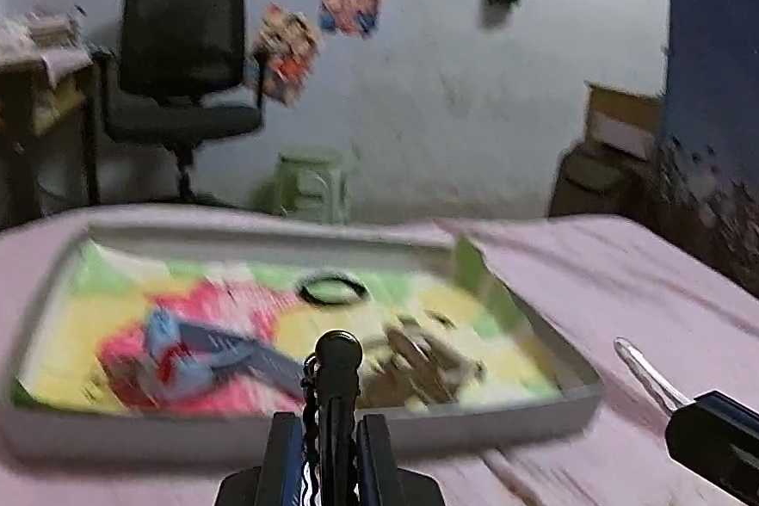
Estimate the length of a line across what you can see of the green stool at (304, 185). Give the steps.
Real span ≈ 26.4 cm
Opposite edges: (275, 185), (346, 185)
Span in the image = 346 − 275 = 71 px
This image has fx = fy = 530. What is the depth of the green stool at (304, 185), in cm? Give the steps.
Depth = focal length × real span ÷ span in the image = 530 × 26.4 ÷ 71 = 197.1 cm
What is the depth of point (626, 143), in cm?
142.8
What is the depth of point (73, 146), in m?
1.816
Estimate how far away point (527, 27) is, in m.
2.160
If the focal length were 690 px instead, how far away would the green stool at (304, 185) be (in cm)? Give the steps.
Depth = focal length × real span ÷ span in the image = 690 × 26.4 ÷ 71 = 256.6 cm
